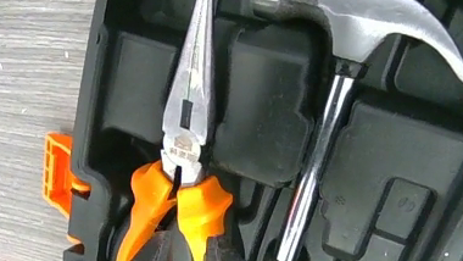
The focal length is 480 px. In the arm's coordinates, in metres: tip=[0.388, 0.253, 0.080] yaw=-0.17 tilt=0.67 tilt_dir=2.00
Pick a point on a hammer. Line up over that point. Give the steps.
Hammer: at (356, 9)
Where the gripper would land: (241, 192)
Offset right in the image ≈ 0.039 m
Offset up in the image ≈ 0.069 m
Image right, in the arm's axes = (cos(yaw), sin(yaw)) = (cos(-0.17), sin(-0.17)) = (0.986, -0.169)
Image up, in the arm's axes = (-sin(yaw), cos(yaw)) = (0.169, 0.986)
Move = offset right × image right + offset up × image up = 0.039 × (0.986, -0.169) + 0.069 × (0.169, 0.986) = (0.050, 0.061) m
Goal = tip + move = (0.388, 0.253) + (0.050, 0.061) = (0.438, 0.314) m
Distance to move = √(0.050² + 0.061²) = 0.079 m
Lined up already (within 0.02 m)? 0.079 ≥ 0.02, so no
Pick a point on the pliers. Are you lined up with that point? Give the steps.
Pliers: at (174, 181)
Where the gripper would land: (241, 192)
Offset right in the image ≈ -0.022 m
Offset up in the image ≈ 0.006 m
Image right, in the arm's axes = (cos(yaw), sin(yaw)) = (cos(-0.17), sin(-0.17)) = (0.986, -0.169)
Image up, in the arm's axes = (-sin(yaw), cos(yaw)) = (0.169, 0.986)
Move = offset right × image right + offset up × image up = -0.022 × (0.986, -0.169) + 0.006 × (0.169, 0.986) = (-0.021, 0.010) m
Goal = tip + move = (0.388, 0.253) + (-0.021, 0.010) = (0.367, 0.263) m
Distance to move = √((-0.021)² + 0.010²) = 0.023 m
Lined up (within 0.02 m)? 0.023 ≥ 0.02, so no
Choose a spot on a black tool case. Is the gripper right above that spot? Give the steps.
Black tool case: at (438, 162)
Where the gripper would land: (241, 192)
Offset right in the image ≈ 0.068 m
Offset up in the image ≈ 0.023 m
Image right, in the arm's axes = (cos(yaw), sin(yaw)) = (cos(-0.17), sin(-0.17)) = (0.986, -0.169)
Image up, in the arm's axes = (-sin(yaw), cos(yaw)) = (0.169, 0.986)
Move = offset right × image right + offset up × image up = 0.068 × (0.986, -0.169) + 0.023 × (0.169, 0.986) = (0.071, 0.011) m
Goal = tip + move = (0.388, 0.253) + (0.071, 0.011) = (0.459, 0.264) m
Distance to move = √(0.071² + 0.011²) = 0.072 m
Lined up (within 0.02 m)? 0.072 ≥ 0.02, so no
